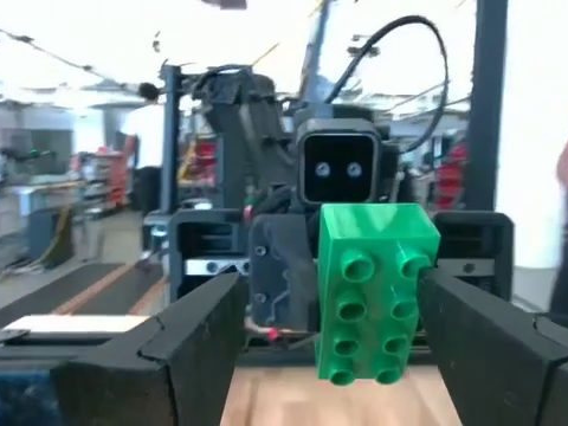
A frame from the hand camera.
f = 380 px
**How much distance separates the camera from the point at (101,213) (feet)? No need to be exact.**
~15 feet.

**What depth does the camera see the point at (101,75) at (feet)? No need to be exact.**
~15 feet.

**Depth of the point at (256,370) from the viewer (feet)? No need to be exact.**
~2 feet.

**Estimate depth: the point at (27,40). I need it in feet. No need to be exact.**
~14 feet.

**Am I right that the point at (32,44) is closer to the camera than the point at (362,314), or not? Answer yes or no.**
No.

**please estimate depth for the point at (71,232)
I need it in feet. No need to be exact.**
~14 feet.

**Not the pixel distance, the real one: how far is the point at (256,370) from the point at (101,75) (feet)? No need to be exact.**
~16 feet.

